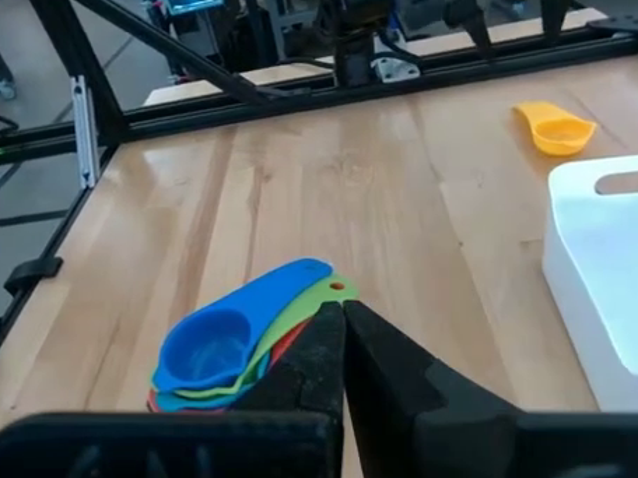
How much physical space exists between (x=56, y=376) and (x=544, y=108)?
544mm

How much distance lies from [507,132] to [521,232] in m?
0.164

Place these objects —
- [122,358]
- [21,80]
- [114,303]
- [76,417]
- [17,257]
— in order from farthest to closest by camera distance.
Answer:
1. [21,80]
2. [17,257]
3. [114,303]
4. [122,358]
5. [76,417]

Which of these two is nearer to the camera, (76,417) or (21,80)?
(76,417)

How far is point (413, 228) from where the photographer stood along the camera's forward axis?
41.6 cm

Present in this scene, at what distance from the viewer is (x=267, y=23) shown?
105.35 inches

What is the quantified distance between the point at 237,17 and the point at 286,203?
2.458 meters

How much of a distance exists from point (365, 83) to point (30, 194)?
88.58 inches

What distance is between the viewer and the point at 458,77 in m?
0.600

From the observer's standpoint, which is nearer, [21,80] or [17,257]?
[17,257]

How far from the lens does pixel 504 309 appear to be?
33.7 cm

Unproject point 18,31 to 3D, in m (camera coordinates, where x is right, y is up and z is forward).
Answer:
(-2.744, 1.899, 3.964)

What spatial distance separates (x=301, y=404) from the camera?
0.059m

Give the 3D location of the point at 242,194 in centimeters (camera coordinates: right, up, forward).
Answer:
(-8.5, 4.9, 49.8)

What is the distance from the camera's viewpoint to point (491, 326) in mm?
328

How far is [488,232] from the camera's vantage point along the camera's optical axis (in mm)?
398

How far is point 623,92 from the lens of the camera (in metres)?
0.528

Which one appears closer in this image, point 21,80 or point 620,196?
point 620,196

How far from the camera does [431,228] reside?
16.24 inches

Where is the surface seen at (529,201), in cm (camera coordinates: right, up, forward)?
(18.9, 3.3, 41.9)

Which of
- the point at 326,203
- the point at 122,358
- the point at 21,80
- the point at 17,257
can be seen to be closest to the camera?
the point at 122,358

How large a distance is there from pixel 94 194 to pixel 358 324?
1.809 feet

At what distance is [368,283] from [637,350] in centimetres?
18.3
